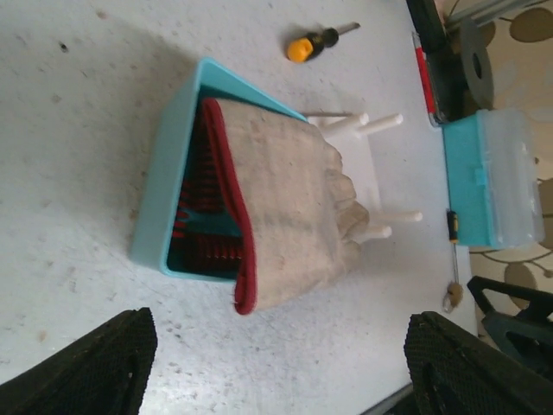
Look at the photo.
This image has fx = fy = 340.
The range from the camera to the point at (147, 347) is 91 mm.
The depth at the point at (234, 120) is 210 mm.
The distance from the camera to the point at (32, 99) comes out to 212 mm.
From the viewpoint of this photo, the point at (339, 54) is 458 mm away.
